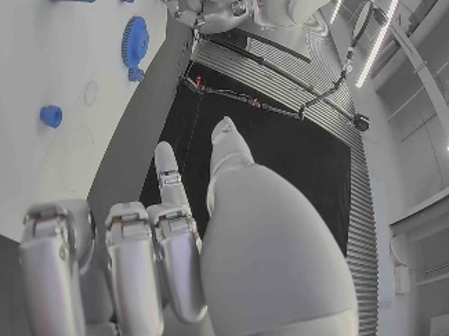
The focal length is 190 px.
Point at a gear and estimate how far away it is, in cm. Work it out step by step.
Pixel: (137, 39)
Opposite edges: (135, 17), (135, 82)
Size in the image = 82 − 17 = 65 px
Actual size ≈ 8.2 cm
Depth = focal length × actual size ÷ size in the image = 190 × 8.2 ÷ 65 = 24.0 cm
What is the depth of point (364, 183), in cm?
109.9
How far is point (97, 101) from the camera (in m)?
0.197
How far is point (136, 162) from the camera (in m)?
0.469
